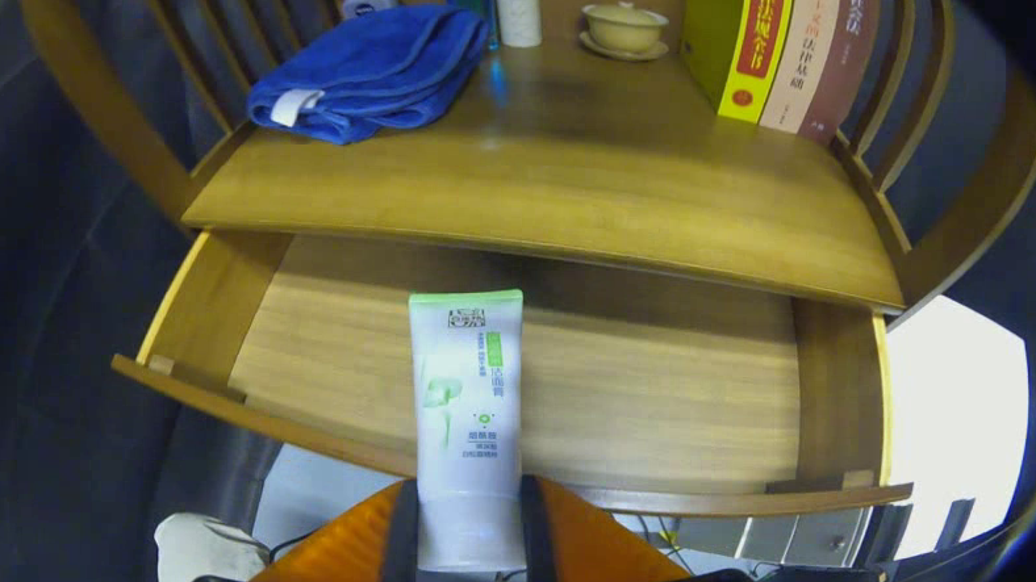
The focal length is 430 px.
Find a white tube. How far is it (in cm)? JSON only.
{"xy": [473, 470], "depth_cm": 12.9}
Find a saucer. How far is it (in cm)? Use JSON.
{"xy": [631, 57], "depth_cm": 32.6}
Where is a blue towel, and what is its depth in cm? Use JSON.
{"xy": [380, 74], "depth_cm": 26.0}
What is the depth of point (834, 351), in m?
0.241
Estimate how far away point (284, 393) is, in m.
0.348
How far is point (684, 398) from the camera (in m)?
0.300
